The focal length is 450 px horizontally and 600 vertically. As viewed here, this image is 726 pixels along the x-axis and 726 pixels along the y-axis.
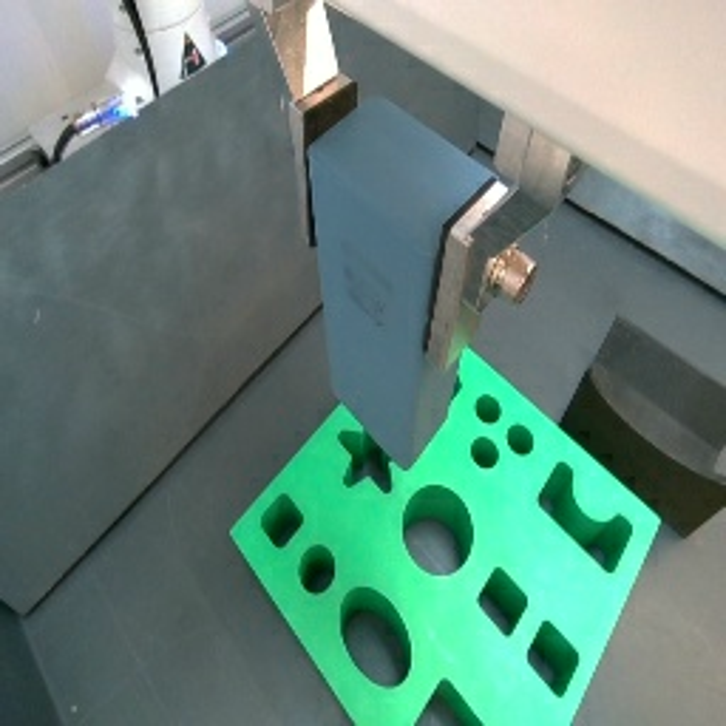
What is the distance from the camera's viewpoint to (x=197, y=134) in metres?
0.31

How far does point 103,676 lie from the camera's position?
335 millimetres

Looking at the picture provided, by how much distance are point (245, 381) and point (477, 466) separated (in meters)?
0.23

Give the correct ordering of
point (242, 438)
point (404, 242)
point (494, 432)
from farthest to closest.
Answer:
point (242, 438)
point (494, 432)
point (404, 242)

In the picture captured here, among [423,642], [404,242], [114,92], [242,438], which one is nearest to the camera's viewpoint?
[404,242]

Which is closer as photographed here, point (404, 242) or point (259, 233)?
point (404, 242)

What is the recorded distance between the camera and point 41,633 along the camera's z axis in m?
0.35

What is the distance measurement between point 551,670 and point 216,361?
0.34 meters

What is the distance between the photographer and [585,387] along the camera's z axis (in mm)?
368

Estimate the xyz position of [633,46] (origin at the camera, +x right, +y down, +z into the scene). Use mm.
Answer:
(36, -31, 57)

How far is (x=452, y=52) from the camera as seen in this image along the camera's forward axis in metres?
0.07

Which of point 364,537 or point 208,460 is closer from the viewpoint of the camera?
point 364,537

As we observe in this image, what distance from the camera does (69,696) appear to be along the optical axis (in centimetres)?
32.9

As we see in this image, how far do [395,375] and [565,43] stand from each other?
4.14 inches

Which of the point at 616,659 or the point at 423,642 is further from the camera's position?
the point at 616,659

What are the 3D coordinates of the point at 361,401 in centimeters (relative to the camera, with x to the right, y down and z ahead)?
(0.3, 1.1, 19.2)

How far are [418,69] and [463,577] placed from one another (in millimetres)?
398

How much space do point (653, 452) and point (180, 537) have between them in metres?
0.39

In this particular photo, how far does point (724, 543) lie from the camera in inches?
14.40

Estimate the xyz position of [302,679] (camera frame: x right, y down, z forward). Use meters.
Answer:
(-0.039, 0.176, 0.330)

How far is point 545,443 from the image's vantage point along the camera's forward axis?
14.03 inches

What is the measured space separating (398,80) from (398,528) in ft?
1.14

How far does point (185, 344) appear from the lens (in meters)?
0.38
